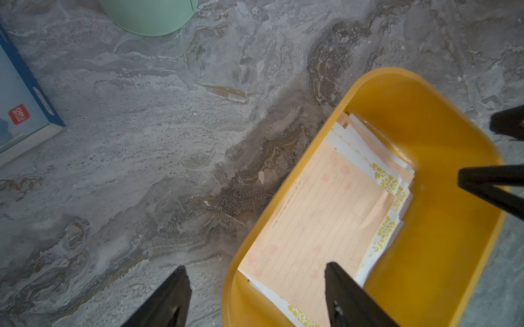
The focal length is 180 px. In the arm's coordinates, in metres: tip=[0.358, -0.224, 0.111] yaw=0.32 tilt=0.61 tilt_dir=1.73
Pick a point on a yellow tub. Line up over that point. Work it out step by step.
Yellow tub: at (421, 282)
Going straight down, the gripper lands at: (247, 233)
Offset right in the image ≈ 0.156 m
Offset up in the image ≈ -0.038 m
Image right, in the arm's axes = (cos(yaw), sin(yaw)) = (cos(0.32), sin(0.32)) = (0.949, 0.315)
Image up, in the arm's axes = (-sin(yaw), cos(yaw)) = (-0.315, 0.949)
Move = offset right × image right + offset up × image up = 0.156 × (0.949, 0.315) + (-0.038) × (-0.315, 0.949) = (0.160, 0.013) m
Goal = tip + move = (0.358, -0.224) + (0.160, 0.013) = (0.518, -0.211) m
Length of the move = √(0.160² + 0.013²) = 0.161 m
Lined up already (within 0.02 m)? 0.161 ≥ 0.02, so no
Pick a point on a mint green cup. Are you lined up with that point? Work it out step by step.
Mint green cup: at (146, 17)
Going straight down, the gripper lands at: (247, 233)
Offset right in the image ≈ -0.096 m
Offset up in the image ≈ 0.190 m
Image right, in the arm's axes = (cos(yaw), sin(yaw)) = (cos(0.32), sin(0.32)) = (0.949, 0.315)
Image up, in the arm's axes = (-sin(yaw), cos(yaw)) = (-0.315, 0.949)
Move = offset right × image right + offset up × image up = -0.096 × (0.949, 0.315) + 0.190 × (-0.315, 0.949) = (-0.151, 0.150) m
Goal = tip + move = (0.358, -0.224) + (-0.151, 0.150) = (0.207, -0.074) m
Length of the move = √((-0.151)² + 0.150²) = 0.213 m
Lined up (within 0.02 m)? 0.213 ≥ 0.02, so no
